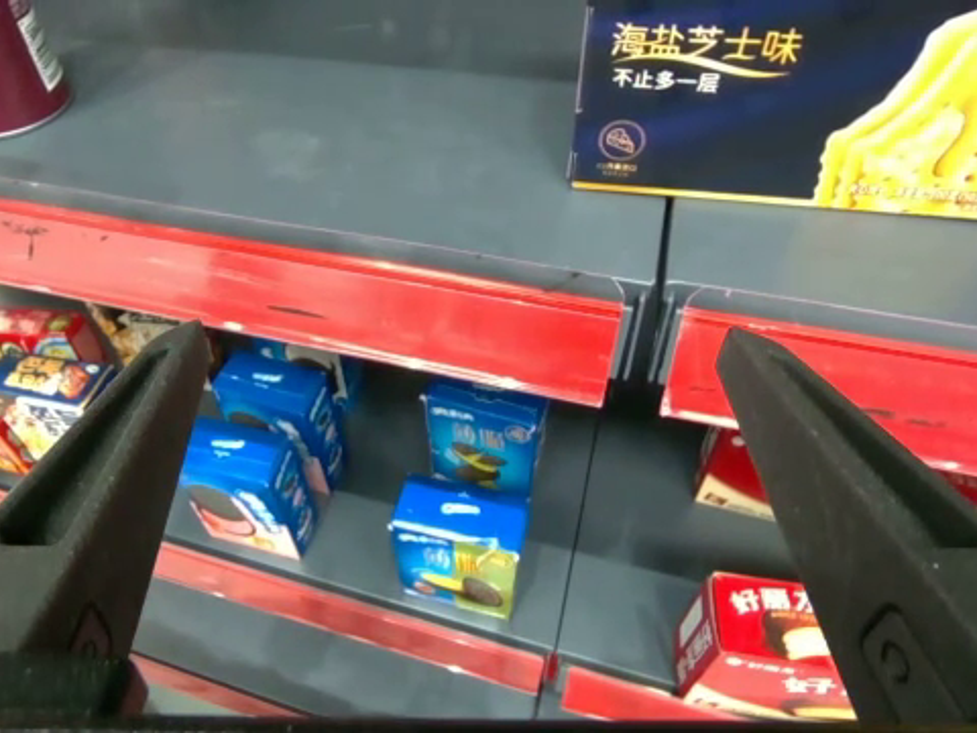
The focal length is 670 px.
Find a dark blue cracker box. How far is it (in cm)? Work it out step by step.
Pixel: (456, 528)
Edges: (390, 530), (517, 559)
Size in pixels = √((517 - 390)² + (559 - 530)²) = 130 px
Real size ≈ 9.3 cm
Depth = focal length · real size / size in pixels = 670 · 9.3 / 130 = 47.9 cm
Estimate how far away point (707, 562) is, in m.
0.570
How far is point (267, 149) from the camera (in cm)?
30.6
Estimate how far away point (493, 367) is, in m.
0.249
